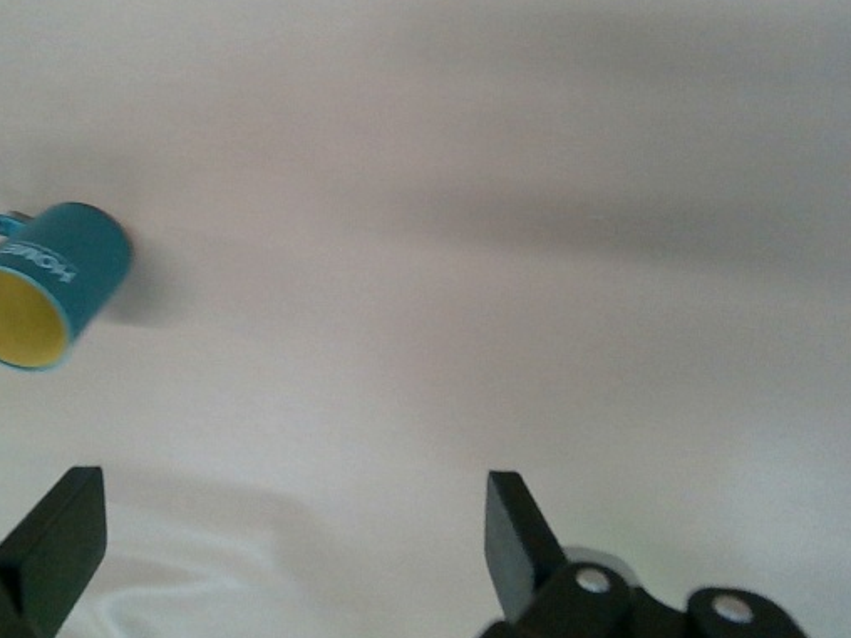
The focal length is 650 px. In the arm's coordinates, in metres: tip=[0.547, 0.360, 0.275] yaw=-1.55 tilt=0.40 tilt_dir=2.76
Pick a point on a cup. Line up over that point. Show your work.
Cup: at (27, 297)
Spot straight below the gripper: (394, 140)
Offset right in the picture ≈ -0.221 m
Offset up in the picture ≈ -0.082 m
Picture right, in the arm's axes = (cos(yaw), sin(yaw)) = (cos(-1.55), sin(-1.55)) = (0.021, -1.000)
Picture up, in the arm's axes = (-sin(yaw), cos(yaw)) = (1.000, 0.021)
Move = offset right × picture right + offset up × picture up = -0.221 × (0.021, -1.000) + (-0.082) × (1.000, 0.021) = (-0.087, 0.219) m
Target = tip + move = (0.547, 0.360) + (-0.087, 0.219) = (0.460, 0.579) m
Length of the move = √((-0.087)² + 0.219²) = 0.236 m
Already lined up (within 0.02 m)? 0.236 ≥ 0.02, so no
